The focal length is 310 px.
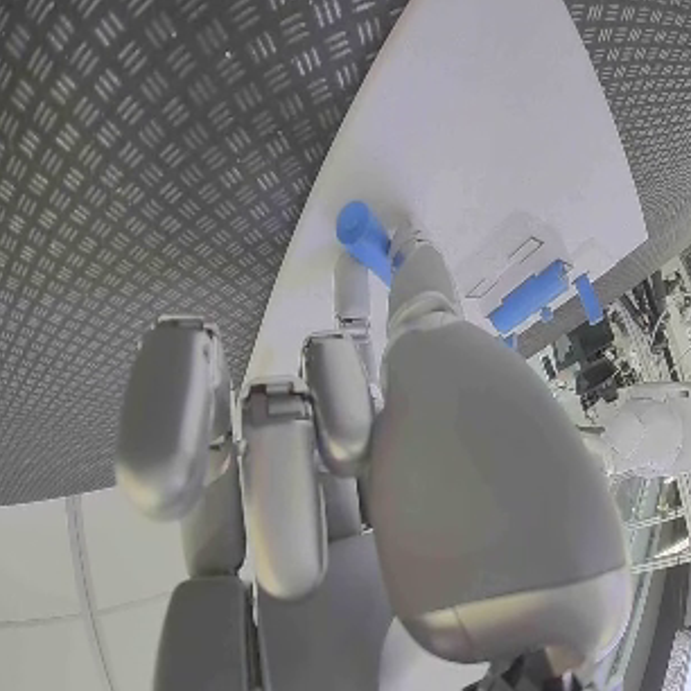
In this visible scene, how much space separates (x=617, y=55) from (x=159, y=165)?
0.562 ft

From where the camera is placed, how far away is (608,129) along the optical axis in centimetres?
9.8

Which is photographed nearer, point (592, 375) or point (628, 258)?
point (628, 258)

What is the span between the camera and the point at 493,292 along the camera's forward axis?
189 millimetres

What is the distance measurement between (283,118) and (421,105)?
0.04 meters

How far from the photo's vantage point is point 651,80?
72 millimetres

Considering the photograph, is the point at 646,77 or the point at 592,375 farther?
the point at 592,375

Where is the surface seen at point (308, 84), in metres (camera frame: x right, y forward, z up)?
(-0.013, 0.076, 0.059)

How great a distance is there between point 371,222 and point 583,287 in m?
0.26

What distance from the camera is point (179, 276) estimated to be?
0.12m

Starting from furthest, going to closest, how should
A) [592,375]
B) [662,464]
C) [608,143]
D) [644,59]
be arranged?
[592,375], [662,464], [608,143], [644,59]

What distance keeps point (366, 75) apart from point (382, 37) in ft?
0.04

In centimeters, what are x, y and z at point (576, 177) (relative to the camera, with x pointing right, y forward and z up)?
(12.3, 12.4, 7.6)

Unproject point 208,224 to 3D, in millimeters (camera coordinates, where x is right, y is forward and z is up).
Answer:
(-52, 106, 35)

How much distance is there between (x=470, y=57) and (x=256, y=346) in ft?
0.53

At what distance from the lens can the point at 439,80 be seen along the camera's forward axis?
0.08 m

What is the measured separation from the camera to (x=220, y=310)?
0.489 ft

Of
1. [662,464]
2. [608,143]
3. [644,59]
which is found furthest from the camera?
[662,464]

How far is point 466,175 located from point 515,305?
10.9 centimetres

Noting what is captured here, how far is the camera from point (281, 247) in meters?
0.13

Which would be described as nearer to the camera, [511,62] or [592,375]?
[511,62]

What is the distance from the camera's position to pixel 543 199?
13.5 cm

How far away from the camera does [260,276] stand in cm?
13.9
